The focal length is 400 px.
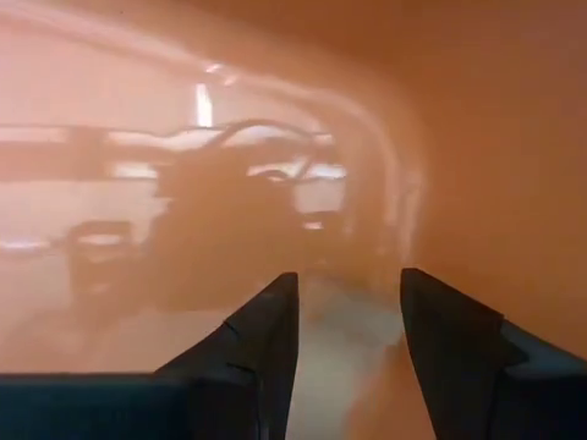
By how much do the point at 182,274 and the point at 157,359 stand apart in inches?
1.23

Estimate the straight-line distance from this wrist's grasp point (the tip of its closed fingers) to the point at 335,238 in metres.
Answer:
0.03

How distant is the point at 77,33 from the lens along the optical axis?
4.71 inches

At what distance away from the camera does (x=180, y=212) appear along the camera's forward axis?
12.9 cm

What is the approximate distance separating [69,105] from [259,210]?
0.07m

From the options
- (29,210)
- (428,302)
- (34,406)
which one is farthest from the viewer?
(29,210)

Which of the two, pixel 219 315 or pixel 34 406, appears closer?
pixel 34 406

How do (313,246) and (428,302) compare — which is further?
(313,246)

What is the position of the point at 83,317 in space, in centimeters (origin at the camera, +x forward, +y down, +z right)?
(13.0, 3.2, -6.8)

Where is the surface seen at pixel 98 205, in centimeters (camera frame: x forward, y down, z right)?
(12.5, -0.4, -6.0)

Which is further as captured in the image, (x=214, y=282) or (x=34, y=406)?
(x=214, y=282)

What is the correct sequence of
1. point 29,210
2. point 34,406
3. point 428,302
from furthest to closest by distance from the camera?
point 29,210
point 428,302
point 34,406

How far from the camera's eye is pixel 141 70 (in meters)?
0.12

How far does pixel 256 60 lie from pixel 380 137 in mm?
49

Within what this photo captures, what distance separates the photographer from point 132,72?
0.406ft

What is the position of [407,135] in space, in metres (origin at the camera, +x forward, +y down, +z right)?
(0.133, -0.029, 0.039)

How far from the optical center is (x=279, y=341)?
75mm

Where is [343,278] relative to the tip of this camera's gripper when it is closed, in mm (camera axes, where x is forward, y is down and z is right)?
(30, 0, 3)

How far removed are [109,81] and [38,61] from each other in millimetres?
20

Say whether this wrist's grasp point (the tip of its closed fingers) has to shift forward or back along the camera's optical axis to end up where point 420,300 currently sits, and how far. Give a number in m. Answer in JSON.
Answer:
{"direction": "back", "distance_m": 0.022}

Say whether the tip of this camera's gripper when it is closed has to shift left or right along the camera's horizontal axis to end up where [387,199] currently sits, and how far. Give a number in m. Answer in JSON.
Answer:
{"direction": "right", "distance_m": 0.019}

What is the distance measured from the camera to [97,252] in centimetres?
12.7

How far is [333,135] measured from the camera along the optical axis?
0.438 feet

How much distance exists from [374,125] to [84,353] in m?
0.12

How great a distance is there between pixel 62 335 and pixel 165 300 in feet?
0.11

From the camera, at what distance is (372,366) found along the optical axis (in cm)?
14.3

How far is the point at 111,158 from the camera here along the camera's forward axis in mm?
124
